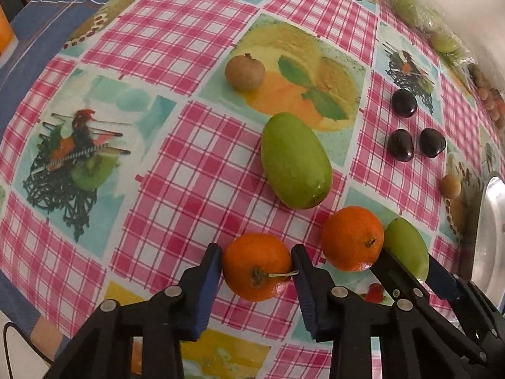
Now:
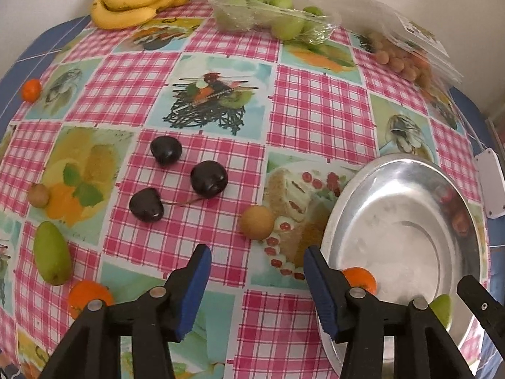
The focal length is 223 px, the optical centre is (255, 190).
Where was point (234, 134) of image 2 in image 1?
[431, 113]
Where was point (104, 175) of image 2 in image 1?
[344, 94]
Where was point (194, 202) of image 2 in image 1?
[417, 155]
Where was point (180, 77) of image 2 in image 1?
[386, 41]
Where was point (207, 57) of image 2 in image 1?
[400, 36]
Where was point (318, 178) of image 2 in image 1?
[463, 169]
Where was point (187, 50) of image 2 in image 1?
[382, 17]
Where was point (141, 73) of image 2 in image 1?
[349, 14]
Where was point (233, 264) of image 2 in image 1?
[434, 212]
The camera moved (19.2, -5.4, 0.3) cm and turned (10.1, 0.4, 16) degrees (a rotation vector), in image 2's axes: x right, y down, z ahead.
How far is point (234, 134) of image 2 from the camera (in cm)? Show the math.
In image 1: (431, 113)
Lens distortion: too large to triangulate
Depth by eye ~ 20.0 cm
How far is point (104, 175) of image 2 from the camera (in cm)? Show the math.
In image 1: (344, 94)
Lens distortion: too large to triangulate
Depth by eye ~ 17.2 cm
